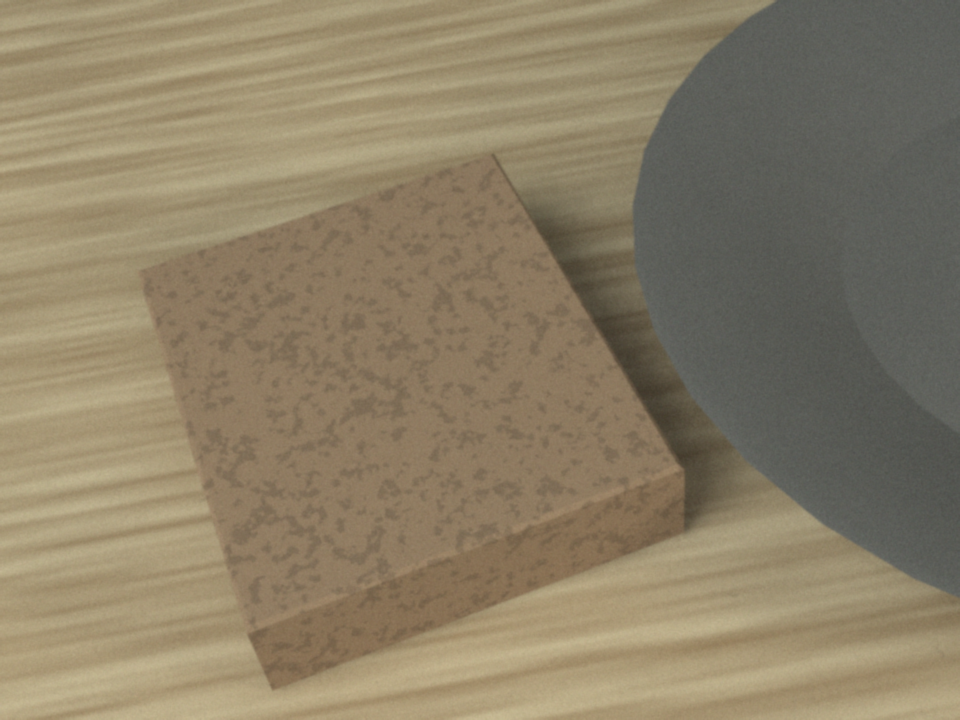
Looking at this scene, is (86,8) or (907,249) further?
(86,8)

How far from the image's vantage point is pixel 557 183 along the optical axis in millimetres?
314

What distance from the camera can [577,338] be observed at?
0.256 metres

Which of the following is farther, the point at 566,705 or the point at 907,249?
the point at 907,249

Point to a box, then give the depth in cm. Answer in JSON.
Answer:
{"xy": [403, 417], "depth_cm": 24.9}

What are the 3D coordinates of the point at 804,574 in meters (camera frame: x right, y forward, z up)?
(0.055, 0.243, -0.037)

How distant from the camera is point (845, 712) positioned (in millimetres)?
226

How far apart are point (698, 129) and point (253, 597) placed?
135 millimetres

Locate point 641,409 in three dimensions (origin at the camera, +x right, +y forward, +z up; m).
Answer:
(0.028, 0.244, -0.008)

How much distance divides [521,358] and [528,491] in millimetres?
29

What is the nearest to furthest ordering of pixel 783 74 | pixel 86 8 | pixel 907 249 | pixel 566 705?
pixel 566 705, pixel 907 249, pixel 783 74, pixel 86 8

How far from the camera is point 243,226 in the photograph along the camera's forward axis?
31.6 centimetres

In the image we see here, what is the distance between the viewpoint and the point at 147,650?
247 mm

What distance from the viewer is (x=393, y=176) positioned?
1.055 feet

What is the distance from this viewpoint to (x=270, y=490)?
0.241 metres

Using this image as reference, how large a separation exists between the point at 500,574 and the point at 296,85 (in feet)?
0.517

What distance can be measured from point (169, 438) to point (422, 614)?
0.070 m

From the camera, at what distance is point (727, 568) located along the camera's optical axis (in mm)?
245
